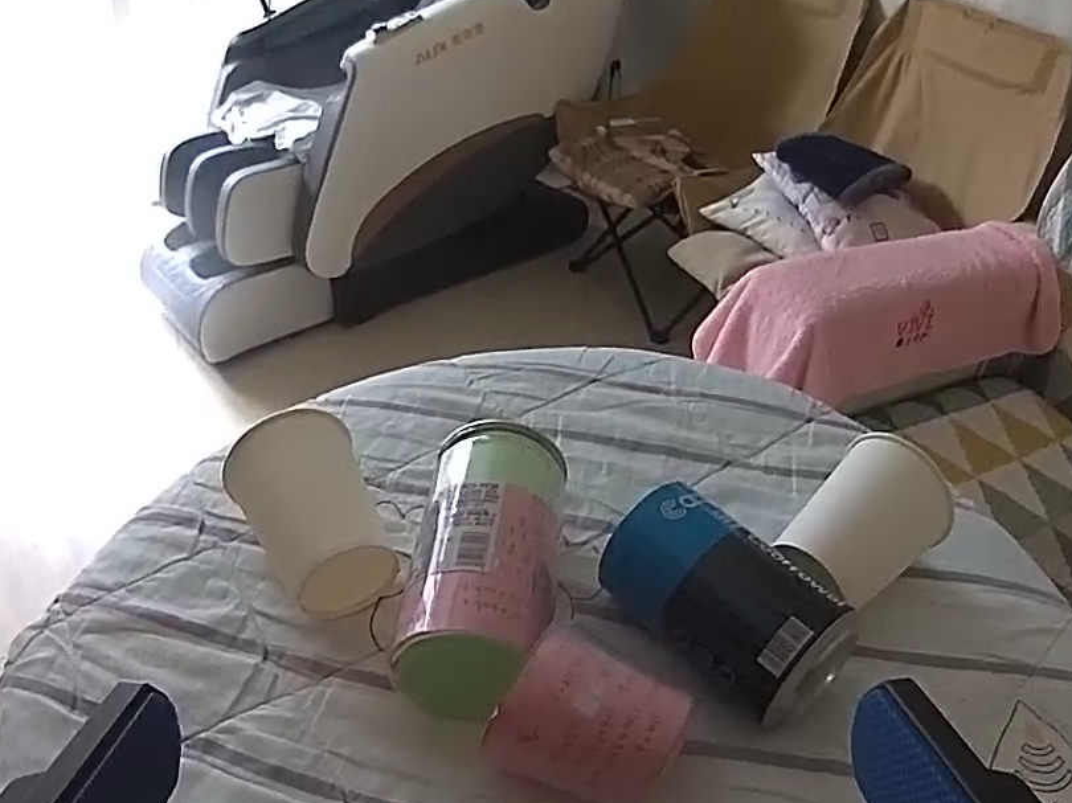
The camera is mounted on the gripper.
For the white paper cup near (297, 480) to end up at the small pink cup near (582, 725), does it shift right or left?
right
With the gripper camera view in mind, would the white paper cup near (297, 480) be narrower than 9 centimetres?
yes
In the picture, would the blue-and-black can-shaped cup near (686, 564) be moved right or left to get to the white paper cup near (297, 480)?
left
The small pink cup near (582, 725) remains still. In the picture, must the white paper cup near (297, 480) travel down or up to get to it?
down
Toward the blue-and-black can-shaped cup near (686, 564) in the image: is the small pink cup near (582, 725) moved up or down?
up
